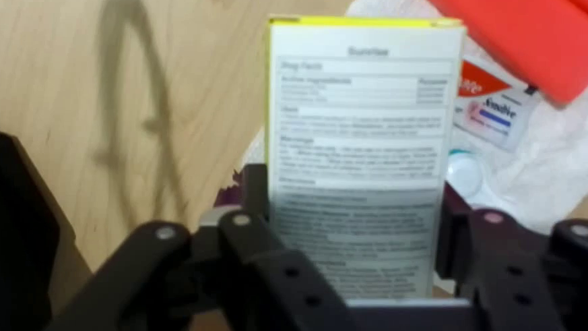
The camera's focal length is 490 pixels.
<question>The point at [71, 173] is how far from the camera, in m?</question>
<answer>About 0.263 metres.</answer>
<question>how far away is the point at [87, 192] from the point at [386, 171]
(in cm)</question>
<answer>About 18.9 centimetres.</answer>
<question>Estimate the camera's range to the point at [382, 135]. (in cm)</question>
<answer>About 13.7 centimetres.</answer>
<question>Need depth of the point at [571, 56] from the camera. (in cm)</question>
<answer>About 26.4 centimetres.</answer>
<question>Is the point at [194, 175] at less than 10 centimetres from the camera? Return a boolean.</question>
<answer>False</answer>
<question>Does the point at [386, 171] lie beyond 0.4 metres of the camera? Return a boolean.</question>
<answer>False</answer>
